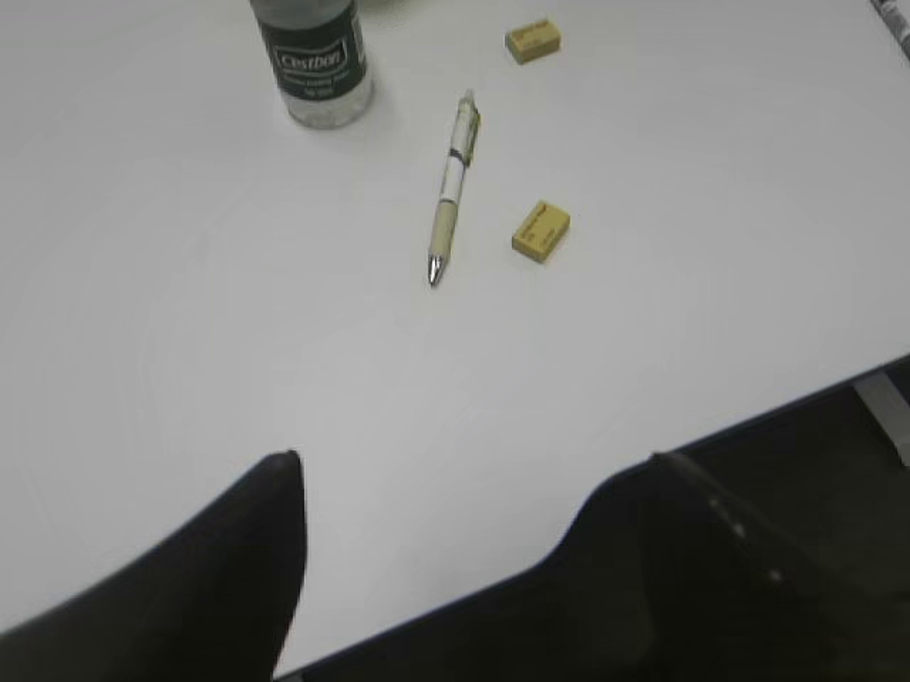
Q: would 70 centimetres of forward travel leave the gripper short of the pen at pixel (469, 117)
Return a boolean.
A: False
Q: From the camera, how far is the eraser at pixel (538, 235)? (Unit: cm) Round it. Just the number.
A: 38
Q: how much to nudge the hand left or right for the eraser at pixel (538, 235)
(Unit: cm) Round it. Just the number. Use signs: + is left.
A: -4
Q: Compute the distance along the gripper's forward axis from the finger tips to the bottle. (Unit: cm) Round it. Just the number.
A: 31
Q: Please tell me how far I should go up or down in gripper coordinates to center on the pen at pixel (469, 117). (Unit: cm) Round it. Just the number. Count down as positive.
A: -4
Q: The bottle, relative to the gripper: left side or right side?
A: left
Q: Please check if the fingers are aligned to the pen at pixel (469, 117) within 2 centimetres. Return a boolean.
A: False
